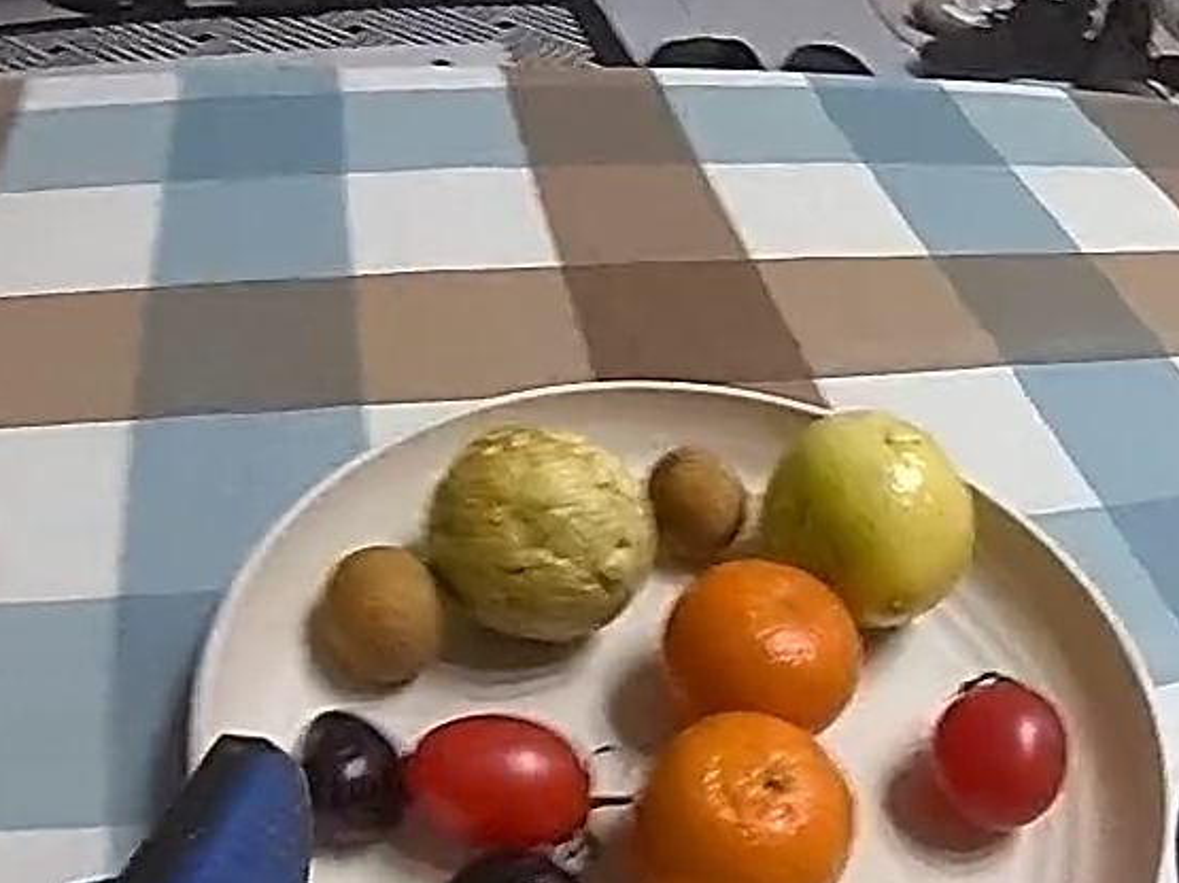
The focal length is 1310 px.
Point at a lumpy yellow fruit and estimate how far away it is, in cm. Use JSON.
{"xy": [542, 529], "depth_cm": 33.6}
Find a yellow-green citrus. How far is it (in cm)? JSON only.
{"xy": [872, 518], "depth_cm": 36.3}
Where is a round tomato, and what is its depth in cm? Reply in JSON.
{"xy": [997, 752], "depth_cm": 33.1}
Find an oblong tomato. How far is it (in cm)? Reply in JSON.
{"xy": [493, 780], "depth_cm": 29.5}
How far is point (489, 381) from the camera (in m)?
0.470
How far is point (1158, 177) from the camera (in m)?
0.699
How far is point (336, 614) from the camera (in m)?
0.337
